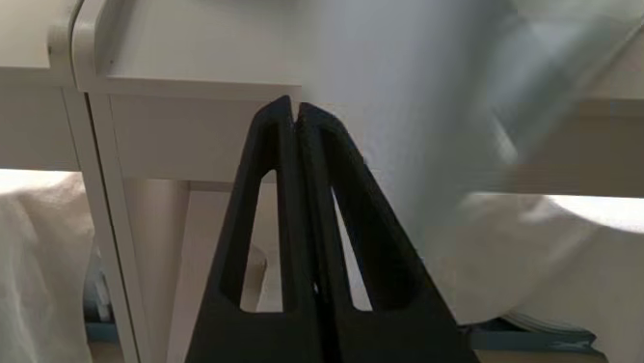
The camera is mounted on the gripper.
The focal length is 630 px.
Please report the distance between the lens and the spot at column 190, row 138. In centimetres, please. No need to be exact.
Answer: Approx. 44 centimetres.
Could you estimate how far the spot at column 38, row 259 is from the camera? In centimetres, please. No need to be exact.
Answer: Approx. 68 centimetres.
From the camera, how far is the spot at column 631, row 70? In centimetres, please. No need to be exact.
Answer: Approx. 45 centimetres.
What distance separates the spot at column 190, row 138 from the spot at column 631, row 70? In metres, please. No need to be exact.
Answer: Approx. 0.30 metres.
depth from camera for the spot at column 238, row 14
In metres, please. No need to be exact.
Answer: Approx. 0.45 metres.
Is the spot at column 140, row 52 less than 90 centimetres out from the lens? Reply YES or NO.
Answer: YES.
